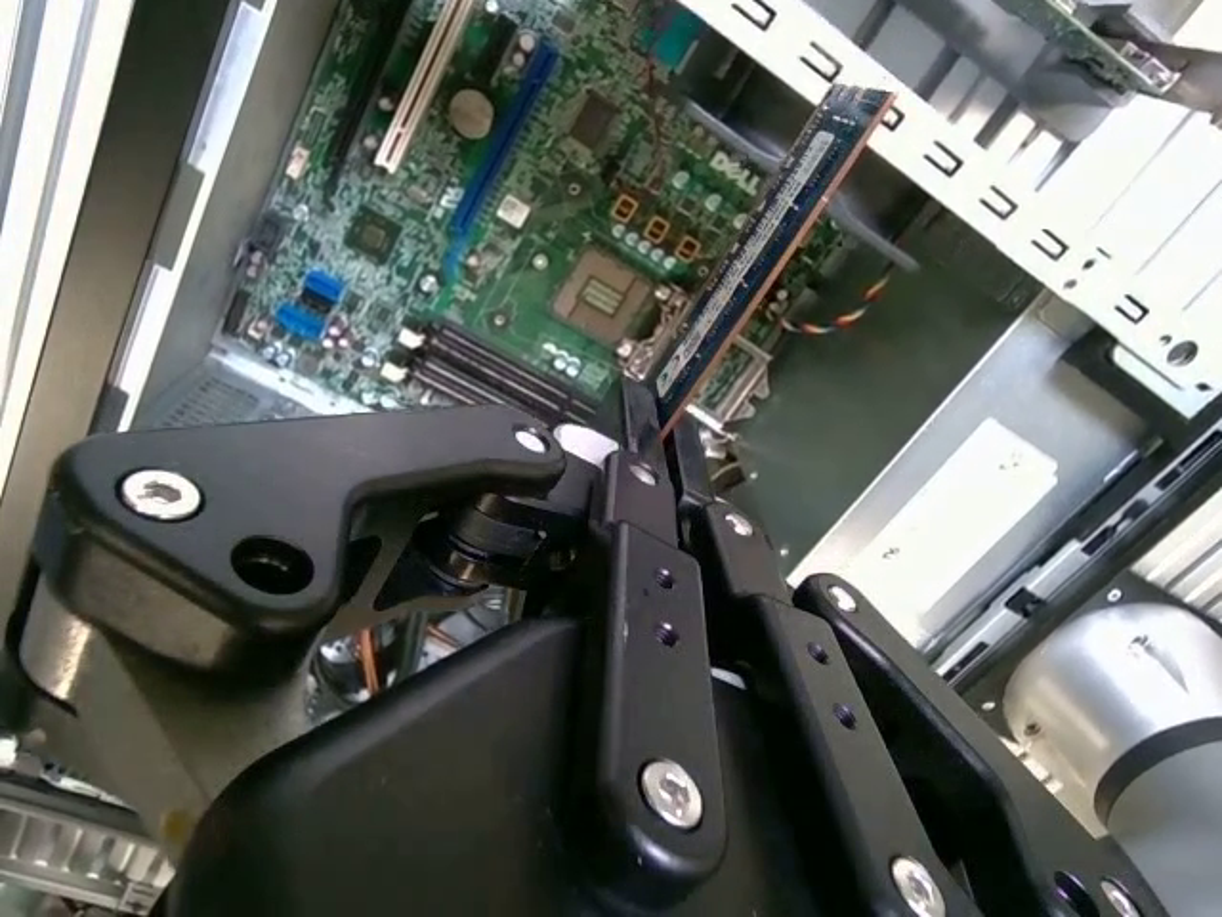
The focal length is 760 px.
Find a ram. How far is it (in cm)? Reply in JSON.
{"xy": [774, 230], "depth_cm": 13.8}
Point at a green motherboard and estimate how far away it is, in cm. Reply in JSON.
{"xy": [575, 172], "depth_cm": 35.5}
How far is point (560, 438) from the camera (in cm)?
12.5
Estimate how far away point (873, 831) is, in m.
0.07
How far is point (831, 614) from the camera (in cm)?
11.1
